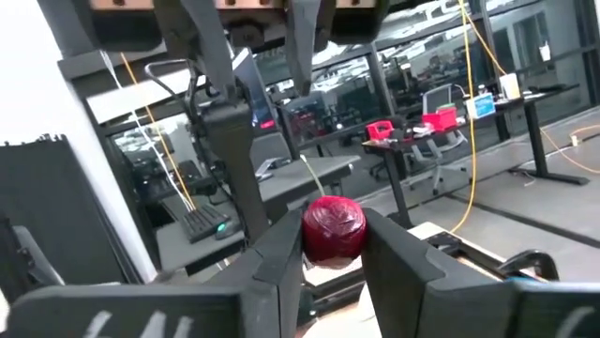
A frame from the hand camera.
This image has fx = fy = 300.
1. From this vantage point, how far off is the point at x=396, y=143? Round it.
It's 241 centimeters away.
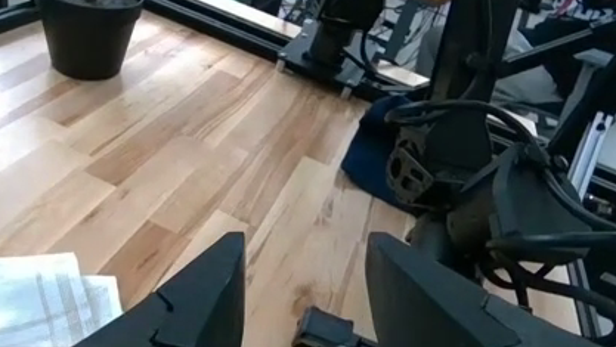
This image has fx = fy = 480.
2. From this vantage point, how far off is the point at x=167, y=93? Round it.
It's 58 centimeters away.
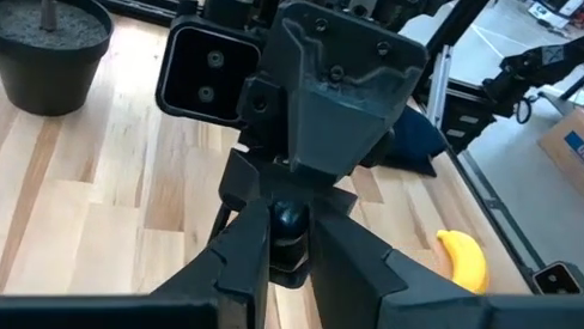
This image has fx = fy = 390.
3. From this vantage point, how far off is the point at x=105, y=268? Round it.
It's 32 centimeters away.
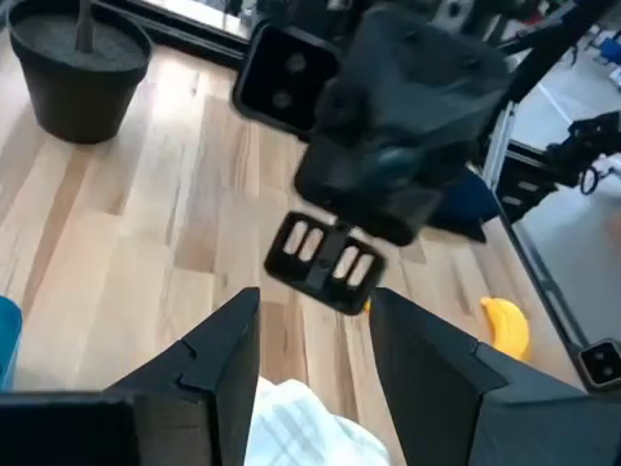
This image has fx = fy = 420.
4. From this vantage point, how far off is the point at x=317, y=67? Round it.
It's 20 centimeters away.
